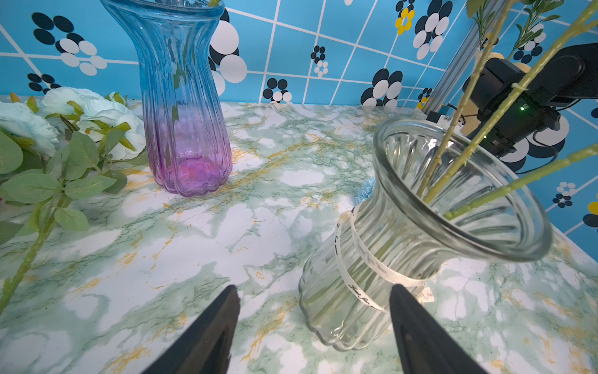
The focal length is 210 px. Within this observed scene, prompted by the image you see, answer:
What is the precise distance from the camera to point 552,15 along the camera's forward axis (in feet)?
1.470

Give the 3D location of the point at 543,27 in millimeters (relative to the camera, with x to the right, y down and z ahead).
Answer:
(604, -368, 467)

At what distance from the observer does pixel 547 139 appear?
495mm

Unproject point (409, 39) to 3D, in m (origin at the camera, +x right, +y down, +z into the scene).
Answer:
(0.304, -0.379, 0.546)

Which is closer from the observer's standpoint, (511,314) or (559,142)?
(511,314)

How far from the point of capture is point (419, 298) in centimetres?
17.4

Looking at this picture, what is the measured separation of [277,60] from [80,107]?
1.149 ft

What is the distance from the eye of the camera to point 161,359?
0.060 metres

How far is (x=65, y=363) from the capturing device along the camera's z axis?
19.6 cm

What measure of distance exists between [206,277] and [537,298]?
0.504 meters

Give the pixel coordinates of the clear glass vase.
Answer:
(407,227)

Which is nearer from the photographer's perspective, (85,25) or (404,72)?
(85,25)

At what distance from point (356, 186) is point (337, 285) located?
0.828 ft

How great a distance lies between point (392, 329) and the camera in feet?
0.854

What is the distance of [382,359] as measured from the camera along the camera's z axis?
0.239 m

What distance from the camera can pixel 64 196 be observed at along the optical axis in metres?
0.242

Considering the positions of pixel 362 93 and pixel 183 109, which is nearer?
pixel 183 109

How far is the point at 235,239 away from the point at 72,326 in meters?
0.155
